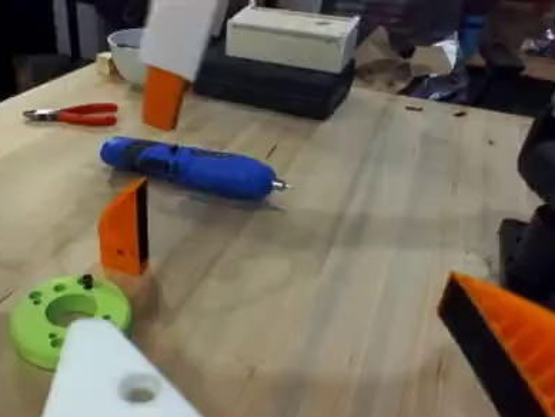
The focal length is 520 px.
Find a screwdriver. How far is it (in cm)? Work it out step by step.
Position in the image: (186, 169)
Edge pixels: (100, 154), (286, 184)
Span in pixels = √((286 - 100)² + (184 - 154)²) = 188 px
Physical span ≈ 21.6 cm
Distance from the camera = focal length × physical span / span in pixels = 520 × 21.6 / 188 = 59.7 cm
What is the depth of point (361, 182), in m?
0.625
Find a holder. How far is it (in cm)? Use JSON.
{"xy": [37, 334], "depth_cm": 36.6}
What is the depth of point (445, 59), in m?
1.380
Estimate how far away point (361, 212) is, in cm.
56.7
